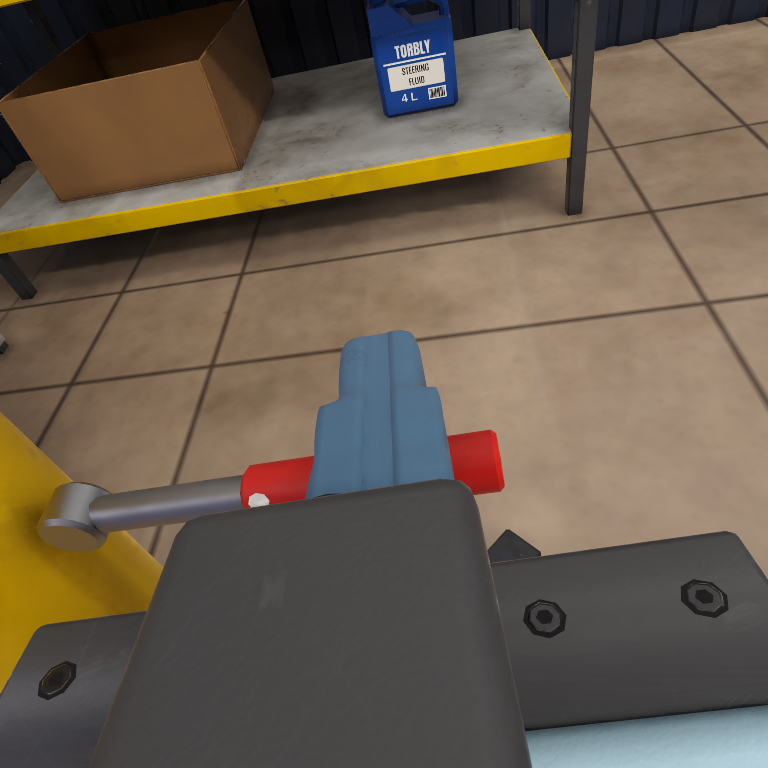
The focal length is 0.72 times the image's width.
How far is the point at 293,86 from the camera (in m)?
1.741

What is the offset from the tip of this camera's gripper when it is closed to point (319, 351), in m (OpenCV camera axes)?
(-0.135, -0.065, 1.005)

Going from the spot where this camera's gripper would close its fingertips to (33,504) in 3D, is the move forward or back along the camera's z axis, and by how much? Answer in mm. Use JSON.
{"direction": "forward", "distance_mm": 24}

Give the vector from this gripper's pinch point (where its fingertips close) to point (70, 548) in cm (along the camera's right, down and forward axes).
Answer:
(-10.2, 5.5, 2.1)

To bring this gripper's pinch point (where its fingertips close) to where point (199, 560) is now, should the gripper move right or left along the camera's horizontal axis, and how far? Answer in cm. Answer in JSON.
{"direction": "left", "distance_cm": 1.8}

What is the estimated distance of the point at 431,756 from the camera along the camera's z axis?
0.035m

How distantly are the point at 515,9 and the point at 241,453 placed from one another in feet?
5.984

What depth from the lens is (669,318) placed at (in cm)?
104.2

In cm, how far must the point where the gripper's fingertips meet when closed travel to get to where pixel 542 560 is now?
9.3

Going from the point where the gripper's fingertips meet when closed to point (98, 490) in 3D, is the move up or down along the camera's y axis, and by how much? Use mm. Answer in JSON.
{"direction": "down", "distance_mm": 37}

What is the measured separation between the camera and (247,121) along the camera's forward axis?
1.456 metres

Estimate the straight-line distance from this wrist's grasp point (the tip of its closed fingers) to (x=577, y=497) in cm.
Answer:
74.9

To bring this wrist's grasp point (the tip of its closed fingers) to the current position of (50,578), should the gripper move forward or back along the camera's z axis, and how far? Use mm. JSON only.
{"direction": "forward", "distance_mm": 29}

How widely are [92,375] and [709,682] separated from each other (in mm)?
1381

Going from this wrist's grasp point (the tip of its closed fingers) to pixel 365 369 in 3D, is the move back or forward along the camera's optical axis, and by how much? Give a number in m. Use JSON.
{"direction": "back", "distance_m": 0.022}

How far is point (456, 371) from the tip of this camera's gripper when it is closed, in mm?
903

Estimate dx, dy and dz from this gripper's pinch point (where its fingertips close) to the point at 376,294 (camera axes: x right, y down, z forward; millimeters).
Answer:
(-18, -200, 1103)

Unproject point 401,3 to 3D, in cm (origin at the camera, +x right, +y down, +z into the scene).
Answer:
(4.0, -86.5, 126.8)

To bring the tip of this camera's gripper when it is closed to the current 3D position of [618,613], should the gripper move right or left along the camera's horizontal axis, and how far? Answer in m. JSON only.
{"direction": "right", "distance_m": 0.026}

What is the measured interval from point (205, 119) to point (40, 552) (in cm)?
132.3
